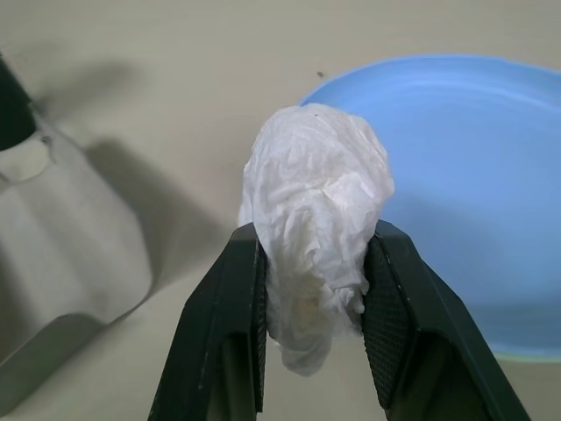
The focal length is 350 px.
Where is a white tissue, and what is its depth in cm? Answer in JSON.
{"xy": [318, 183], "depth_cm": 7.7}
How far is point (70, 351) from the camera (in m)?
0.165
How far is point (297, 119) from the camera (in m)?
0.087
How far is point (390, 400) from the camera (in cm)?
6.8
